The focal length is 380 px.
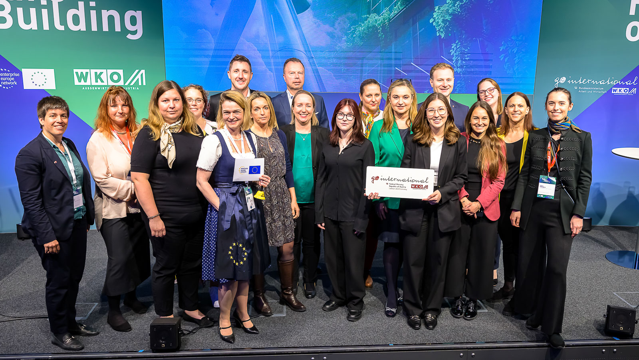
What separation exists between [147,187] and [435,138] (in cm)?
208

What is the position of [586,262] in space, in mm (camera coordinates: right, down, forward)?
(3108, 962, 4445)

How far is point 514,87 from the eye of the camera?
5539 millimetres

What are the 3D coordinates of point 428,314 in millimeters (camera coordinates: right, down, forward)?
(870, 1071, 3047)

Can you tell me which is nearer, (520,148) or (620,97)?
(520,148)

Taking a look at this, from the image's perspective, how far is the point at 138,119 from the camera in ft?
18.4

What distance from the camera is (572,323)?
10.2ft

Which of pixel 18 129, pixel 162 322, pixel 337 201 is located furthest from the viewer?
pixel 18 129

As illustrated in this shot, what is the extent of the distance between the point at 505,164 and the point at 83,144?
539cm

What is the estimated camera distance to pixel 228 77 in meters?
5.34

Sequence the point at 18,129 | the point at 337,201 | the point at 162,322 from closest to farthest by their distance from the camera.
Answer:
the point at 162,322 < the point at 337,201 < the point at 18,129

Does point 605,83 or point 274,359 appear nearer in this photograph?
point 274,359

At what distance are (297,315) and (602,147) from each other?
17.1 ft

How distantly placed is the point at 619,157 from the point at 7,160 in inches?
343

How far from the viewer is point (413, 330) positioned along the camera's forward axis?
296 centimetres

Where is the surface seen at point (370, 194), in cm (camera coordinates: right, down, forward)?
(38, 11, 286)

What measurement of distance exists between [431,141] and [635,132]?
464 cm

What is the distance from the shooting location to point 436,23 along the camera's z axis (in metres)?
5.34

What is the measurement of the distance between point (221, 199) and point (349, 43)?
11.8 feet

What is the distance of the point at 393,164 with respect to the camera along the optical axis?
3123 mm

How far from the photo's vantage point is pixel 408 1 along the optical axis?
525 centimetres

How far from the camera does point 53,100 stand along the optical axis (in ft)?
8.36

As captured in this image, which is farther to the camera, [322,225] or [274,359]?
[322,225]
